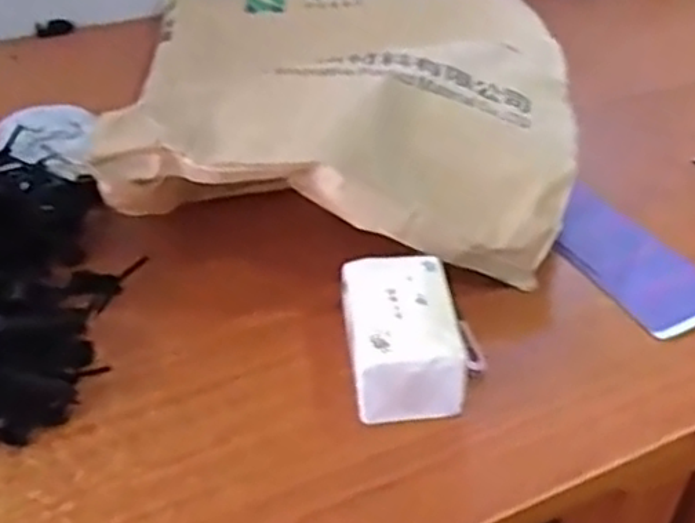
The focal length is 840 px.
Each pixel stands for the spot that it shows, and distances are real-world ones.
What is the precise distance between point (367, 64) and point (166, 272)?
0.279 m

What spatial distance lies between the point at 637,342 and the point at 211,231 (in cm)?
43.8

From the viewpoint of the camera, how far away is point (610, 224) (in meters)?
0.882

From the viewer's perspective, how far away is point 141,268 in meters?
0.824

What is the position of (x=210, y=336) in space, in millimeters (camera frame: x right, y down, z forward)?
(-124, 69, 771)

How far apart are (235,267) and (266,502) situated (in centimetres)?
28.5

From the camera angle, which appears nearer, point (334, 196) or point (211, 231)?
point (334, 196)

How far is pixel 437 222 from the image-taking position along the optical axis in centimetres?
76.6

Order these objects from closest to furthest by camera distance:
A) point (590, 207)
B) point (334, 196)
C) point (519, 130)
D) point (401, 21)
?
point (334, 196), point (519, 130), point (590, 207), point (401, 21)

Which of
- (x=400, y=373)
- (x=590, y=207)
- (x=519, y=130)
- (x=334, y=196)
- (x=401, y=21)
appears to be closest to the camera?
(x=400, y=373)

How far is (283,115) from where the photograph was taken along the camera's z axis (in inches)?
29.52

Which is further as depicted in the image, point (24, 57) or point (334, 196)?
point (24, 57)

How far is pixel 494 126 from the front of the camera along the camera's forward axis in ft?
2.663

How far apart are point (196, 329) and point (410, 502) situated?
27.2 cm

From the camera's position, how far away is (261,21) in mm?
1126

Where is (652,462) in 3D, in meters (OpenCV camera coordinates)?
(0.259, 0.171, 0.682)

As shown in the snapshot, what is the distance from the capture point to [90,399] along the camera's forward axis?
0.698 m

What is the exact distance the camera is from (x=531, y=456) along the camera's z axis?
25.67 inches

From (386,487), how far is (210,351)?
8.49 inches

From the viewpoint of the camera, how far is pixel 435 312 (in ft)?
2.233

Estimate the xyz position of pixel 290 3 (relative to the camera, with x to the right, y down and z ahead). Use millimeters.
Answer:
(-72, -334, 1137)

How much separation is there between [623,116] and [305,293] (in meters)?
0.505

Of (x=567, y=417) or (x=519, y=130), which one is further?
(x=519, y=130)
